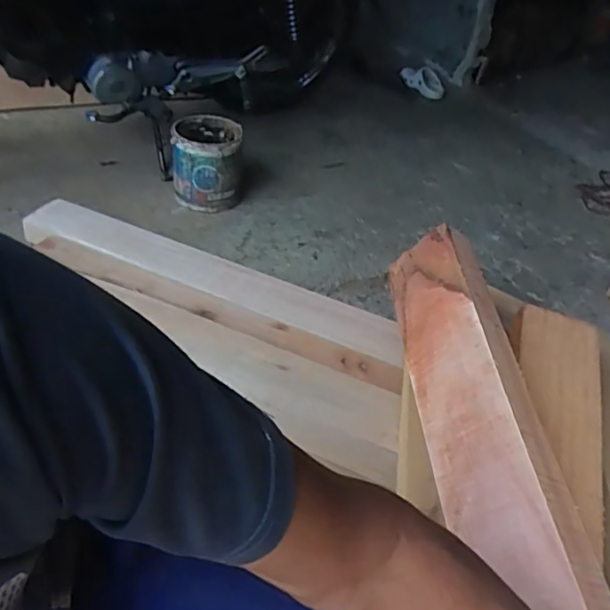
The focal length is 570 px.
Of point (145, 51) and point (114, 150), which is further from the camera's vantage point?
point (114, 150)

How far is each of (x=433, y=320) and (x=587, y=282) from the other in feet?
3.185

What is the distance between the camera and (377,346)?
1095 millimetres

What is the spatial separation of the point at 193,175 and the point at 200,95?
486 mm

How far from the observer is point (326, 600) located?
1.110ft

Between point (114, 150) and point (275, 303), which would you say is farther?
point (114, 150)

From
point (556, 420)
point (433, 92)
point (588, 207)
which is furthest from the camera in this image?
point (433, 92)

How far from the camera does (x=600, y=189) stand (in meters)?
1.900

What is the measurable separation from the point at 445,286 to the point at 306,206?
33.95 inches

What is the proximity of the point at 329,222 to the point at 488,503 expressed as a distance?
1.034 m

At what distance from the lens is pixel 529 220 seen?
1705mm

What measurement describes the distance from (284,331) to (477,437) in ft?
1.835

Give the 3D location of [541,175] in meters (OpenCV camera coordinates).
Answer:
(0.792, -0.432, 1.908)

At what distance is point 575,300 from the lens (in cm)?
145.9

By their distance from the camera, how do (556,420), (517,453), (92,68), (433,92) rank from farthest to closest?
1. (433,92)
2. (92,68)
3. (556,420)
4. (517,453)

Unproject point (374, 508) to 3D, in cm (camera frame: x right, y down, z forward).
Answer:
(4.2, 12.2, 34.3)

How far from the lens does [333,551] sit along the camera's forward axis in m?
0.314

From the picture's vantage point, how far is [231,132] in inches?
57.78

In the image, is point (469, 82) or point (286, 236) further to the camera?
point (469, 82)

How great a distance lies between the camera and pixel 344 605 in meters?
0.344

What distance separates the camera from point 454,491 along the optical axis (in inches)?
24.54

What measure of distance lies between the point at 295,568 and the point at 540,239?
5.103 feet

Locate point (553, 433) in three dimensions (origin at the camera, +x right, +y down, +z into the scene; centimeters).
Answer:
(33.5, 17.3, 76.9)
